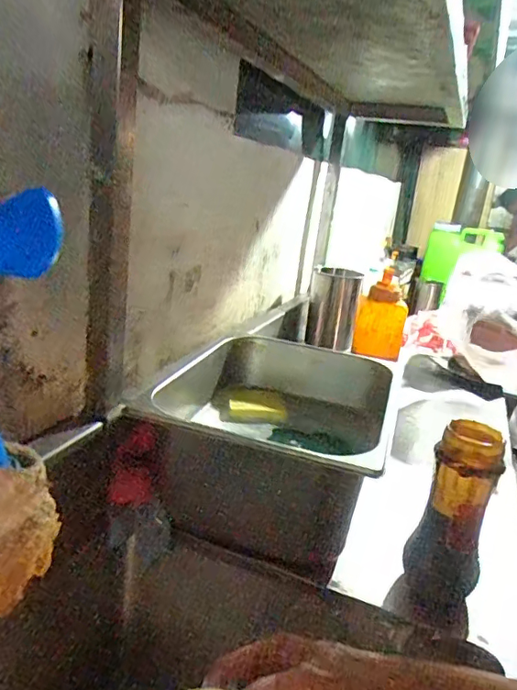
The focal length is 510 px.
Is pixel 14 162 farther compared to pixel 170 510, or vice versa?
pixel 170 510

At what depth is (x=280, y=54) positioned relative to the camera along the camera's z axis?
2.310ft

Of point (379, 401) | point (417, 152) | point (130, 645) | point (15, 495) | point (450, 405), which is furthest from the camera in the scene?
point (417, 152)

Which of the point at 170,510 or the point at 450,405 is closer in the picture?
the point at 170,510

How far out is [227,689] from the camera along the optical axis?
11.47 inches

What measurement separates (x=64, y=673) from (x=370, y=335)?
2.085 feet

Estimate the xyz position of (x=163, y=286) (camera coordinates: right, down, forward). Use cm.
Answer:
(-13.8, -8.5, 74.6)

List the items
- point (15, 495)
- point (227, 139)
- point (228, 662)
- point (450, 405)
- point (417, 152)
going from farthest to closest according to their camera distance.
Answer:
point (417, 152), point (450, 405), point (227, 139), point (228, 662), point (15, 495)

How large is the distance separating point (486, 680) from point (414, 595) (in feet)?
0.620

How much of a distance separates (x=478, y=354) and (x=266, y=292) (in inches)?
17.65

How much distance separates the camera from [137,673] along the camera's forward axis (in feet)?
1.653

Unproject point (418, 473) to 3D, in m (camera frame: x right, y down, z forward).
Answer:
(0.231, 0.186, 0.739)

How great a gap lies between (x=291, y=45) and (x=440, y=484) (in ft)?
1.893

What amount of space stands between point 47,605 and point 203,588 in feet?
0.511

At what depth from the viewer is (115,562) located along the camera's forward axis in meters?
0.541

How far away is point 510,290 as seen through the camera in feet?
3.550

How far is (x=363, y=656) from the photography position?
0.307 metres

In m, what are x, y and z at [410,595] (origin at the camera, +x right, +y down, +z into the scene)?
(0.143, 0.236, 0.482)

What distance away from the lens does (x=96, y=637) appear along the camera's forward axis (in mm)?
510

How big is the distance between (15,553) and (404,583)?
43.0 centimetres

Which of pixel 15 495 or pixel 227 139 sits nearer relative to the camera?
pixel 15 495

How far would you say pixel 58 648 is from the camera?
49.4cm

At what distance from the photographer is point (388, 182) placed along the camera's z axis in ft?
7.071
